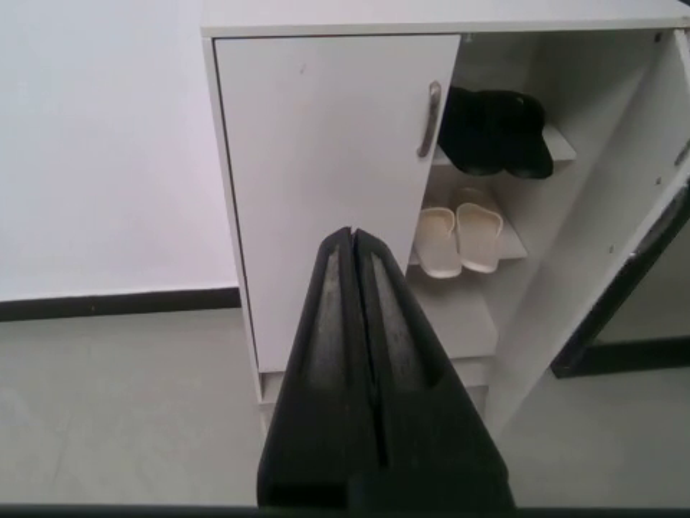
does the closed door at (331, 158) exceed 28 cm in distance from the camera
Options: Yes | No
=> Yes
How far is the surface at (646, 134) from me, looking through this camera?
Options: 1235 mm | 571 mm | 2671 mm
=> 571 mm
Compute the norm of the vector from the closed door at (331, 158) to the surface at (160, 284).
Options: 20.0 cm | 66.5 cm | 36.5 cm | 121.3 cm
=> 66.5 cm
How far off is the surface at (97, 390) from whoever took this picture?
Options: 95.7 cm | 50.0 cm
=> 95.7 cm
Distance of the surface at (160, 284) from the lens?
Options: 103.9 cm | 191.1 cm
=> 103.9 cm
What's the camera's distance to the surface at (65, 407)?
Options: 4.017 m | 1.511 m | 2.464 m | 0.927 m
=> 0.927 m
